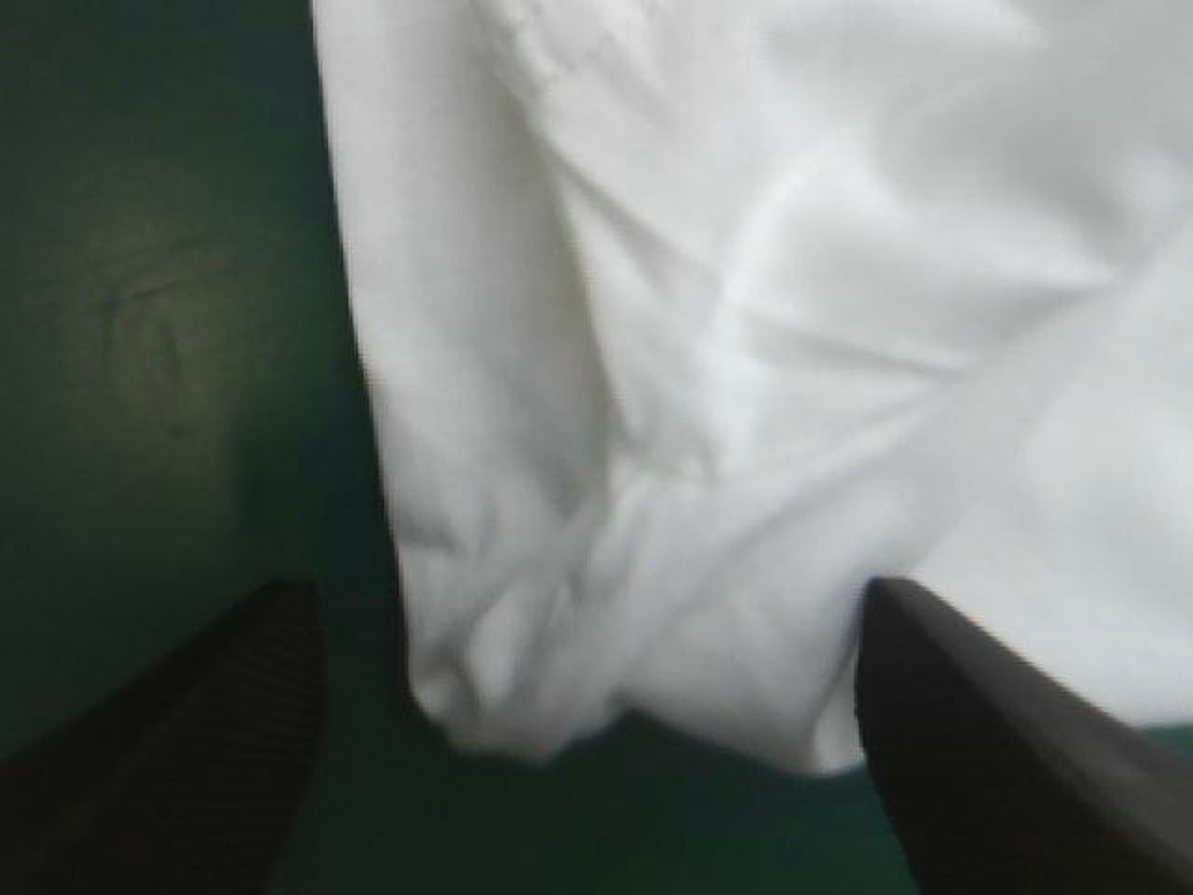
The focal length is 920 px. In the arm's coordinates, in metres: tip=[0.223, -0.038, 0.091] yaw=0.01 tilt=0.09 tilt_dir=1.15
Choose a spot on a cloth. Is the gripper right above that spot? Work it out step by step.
Cloth: pixel (759, 306)
Where the gripper would land: (595, 588)
Gap right in the picture ≈ 0.022 m
Gap up in the picture ≈ 0.042 m
Picture right, in the arm's axes = (cos(yaw), sin(yaw)) = (cos(0.01), sin(0.01)) = (1.000, 0.010)
Picture up, in the arm's axes = (-sin(yaw), cos(yaw)) = (-0.010, 1.000)
Move = gap right * picture right + gap up * picture up = 0.022 * (1.000, 0.010) + 0.042 * (-0.010, 1.000) = (0.022, 0.042) m
Target = tip + move = (0.223, -0.038) + (0.022, 0.042) = (0.245, 0.004) m
Distance to move = sqrt(0.022^2 + 0.042^2) = 0.047 m
Lined up (within 0.02 m)? 0.047 >= 0.02, so no
